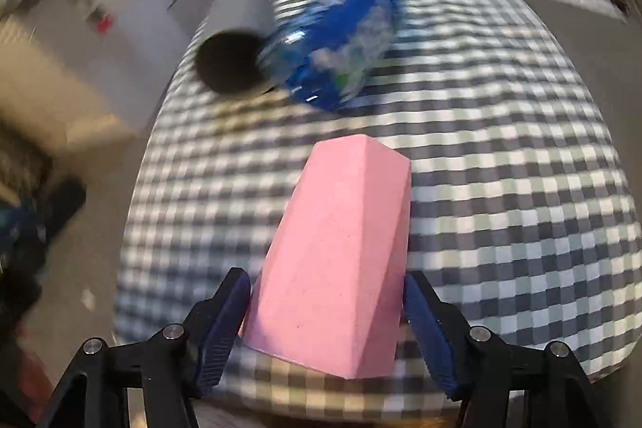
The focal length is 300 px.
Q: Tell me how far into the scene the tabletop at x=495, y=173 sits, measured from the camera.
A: Along the camera's viewing axis, the tabletop at x=495, y=173 is 154 mm out.
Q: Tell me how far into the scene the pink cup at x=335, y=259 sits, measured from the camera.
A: Along the camera's viewing axis, the pink cup at x=335, y=259 is 97 mm out.
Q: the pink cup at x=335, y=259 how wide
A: The real width of the pink cup at x=335, y=259 is roughly 54 mm.
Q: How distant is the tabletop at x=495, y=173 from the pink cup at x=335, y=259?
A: Measured point to point, the pink cup at x=335, y=259 and the tabletop at x=495, y=173 are 118 mm apart.
